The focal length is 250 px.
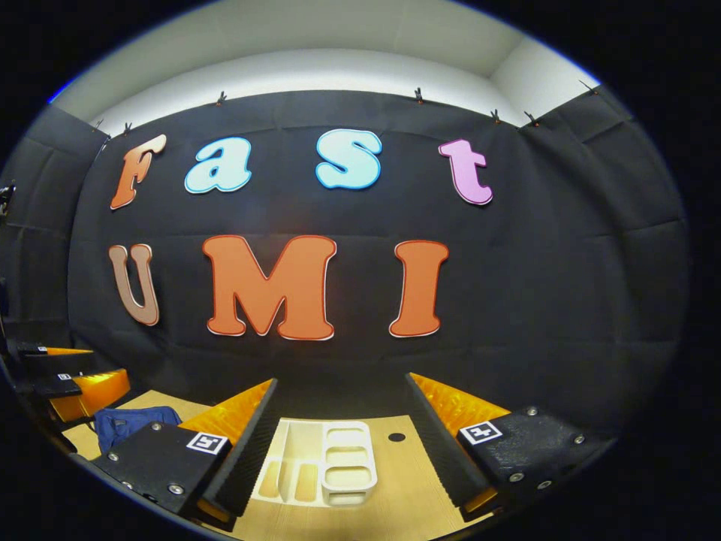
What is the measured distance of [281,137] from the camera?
0.597m

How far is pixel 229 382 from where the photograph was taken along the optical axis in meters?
0.561

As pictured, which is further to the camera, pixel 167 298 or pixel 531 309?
pixel 531 309

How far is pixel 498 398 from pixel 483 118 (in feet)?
4.189

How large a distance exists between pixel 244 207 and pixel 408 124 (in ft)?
2.036

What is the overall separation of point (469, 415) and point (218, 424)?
11.8cm

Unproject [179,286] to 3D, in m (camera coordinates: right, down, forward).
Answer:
(-0.505, 0.049, 0.534)

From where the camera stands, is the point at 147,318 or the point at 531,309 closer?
the point at 147,318

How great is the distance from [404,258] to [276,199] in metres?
0.390

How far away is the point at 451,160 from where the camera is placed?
691 mm

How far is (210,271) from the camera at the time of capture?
0.554 meters

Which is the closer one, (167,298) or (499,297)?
(167,298)

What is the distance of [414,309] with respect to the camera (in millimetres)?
652

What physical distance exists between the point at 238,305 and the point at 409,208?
1.840 ft

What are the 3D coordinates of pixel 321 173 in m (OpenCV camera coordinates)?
(-0.103, -0.309, 0.616)

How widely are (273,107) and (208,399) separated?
3.635ft

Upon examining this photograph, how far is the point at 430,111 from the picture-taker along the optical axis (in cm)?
69.4

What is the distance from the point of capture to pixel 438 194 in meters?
0.680

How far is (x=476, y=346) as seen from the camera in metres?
0.695

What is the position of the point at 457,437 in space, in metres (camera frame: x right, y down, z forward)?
(0.043, 0.076, 0.070)

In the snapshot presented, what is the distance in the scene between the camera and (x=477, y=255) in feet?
2.300
